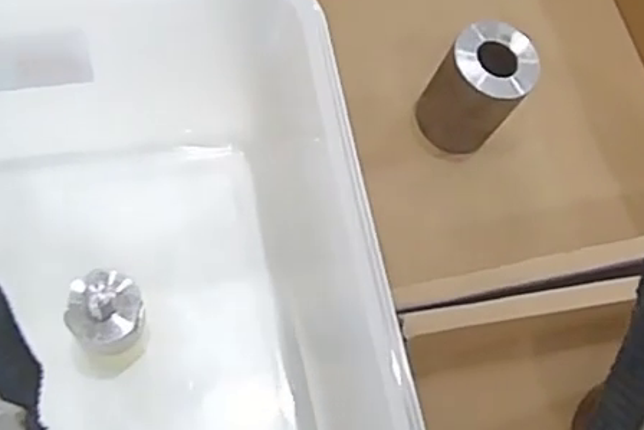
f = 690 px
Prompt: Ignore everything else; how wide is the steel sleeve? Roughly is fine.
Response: Edge to edge, the steel sleeve spans 3 centimetres.

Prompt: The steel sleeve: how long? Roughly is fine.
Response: Based on the photo, the length of the steel sleeve is estimated at 6 centimetres.

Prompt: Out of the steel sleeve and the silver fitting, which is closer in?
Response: Between the silver fitting and the steel sleeve, the nearer to the camera turns out to be the silver fitting.

